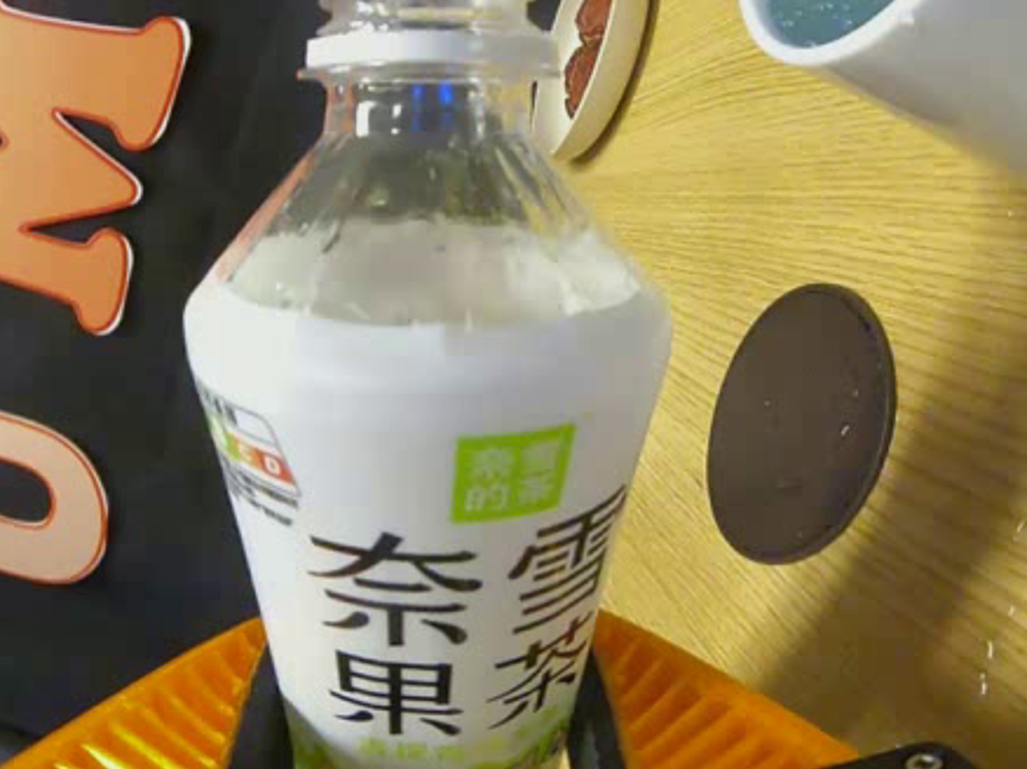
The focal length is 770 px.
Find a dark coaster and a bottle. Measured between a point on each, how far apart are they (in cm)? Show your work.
Dark coaster: at (803, 423), depth: about 19.8 cm
Bottle: at (427, 451), depth: about 7.3 cm
Gap in the image plane: about 10.9 cm
Depth gap = 19.8 - 7.3 = 12.5 cm
Straight-line distance = sqrt(gap in the image plane^2 + depth gap^2) = sqrt(10.9^2 + 12.5^2) = 16.6 cm
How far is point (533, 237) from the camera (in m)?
0.08
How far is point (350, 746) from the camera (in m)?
0.10
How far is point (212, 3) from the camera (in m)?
0.68
